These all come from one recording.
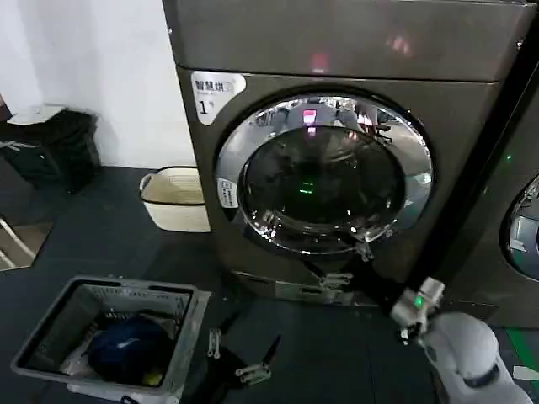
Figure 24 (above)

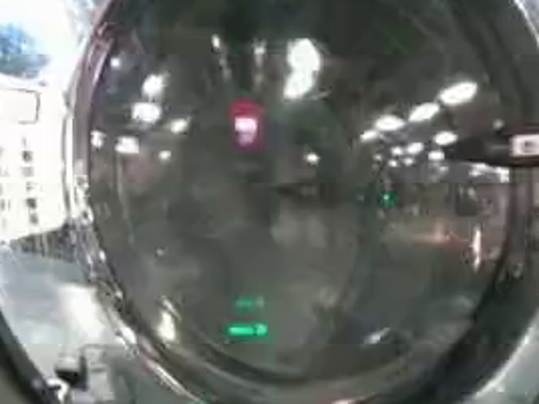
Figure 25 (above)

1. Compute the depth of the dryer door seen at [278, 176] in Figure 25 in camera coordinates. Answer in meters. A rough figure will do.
0.58 meters.
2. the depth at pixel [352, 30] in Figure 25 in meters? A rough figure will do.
0.60 meters.
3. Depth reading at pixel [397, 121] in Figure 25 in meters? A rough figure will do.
0.60 meters.
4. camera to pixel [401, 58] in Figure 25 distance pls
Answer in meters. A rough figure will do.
0.61 meters.
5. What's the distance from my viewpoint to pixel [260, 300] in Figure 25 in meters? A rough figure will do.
0.56 meters.
